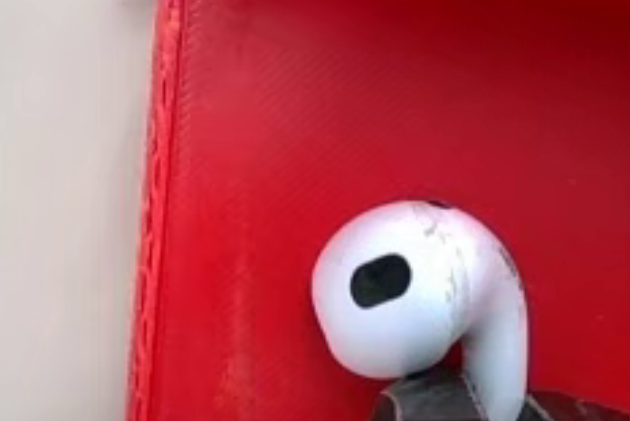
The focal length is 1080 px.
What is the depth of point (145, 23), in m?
0.098
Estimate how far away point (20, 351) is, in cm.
10.0
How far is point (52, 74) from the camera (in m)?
0.097
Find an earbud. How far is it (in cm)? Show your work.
Location: (414, 278)
Opposite edges: (324, 253), (526, 348)
Apparent span = sqrt((526 - 324)^2 + (348 - 253)^2) = 223 px
Actual span ≈ 2.0 cm
Depth = focal length * actual span / apparent span = 1080 * 2.0 / 223 = 9.7 cm
